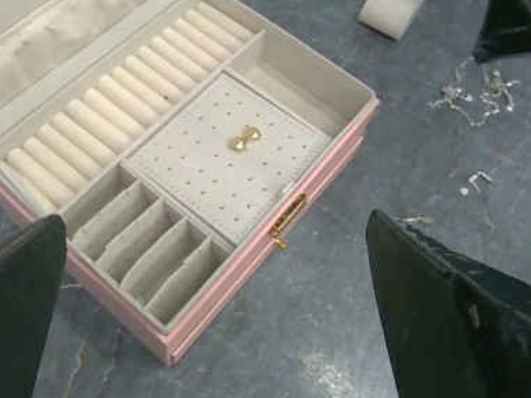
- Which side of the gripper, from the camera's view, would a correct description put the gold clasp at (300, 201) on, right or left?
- right
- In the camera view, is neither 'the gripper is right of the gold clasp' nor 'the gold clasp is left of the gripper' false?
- no
